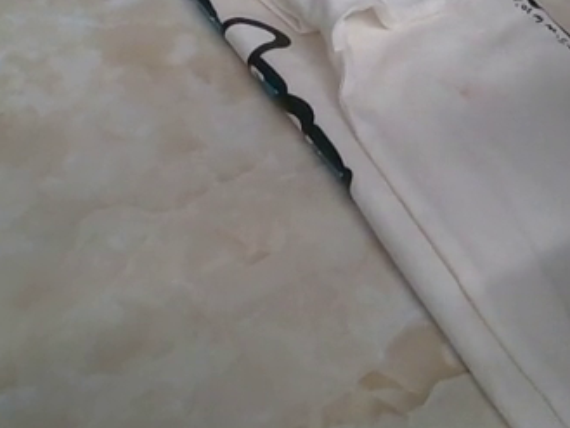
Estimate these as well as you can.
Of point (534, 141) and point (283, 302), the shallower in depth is point (283, 302).
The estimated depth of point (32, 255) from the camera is 28.8 cm.
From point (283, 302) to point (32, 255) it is 10.7 cm.
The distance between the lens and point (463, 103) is 35.3 cm.
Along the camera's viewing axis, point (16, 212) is 29.9 cm out.
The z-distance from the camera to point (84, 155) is 31.9 cm.
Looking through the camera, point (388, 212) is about 30.8 cm away.
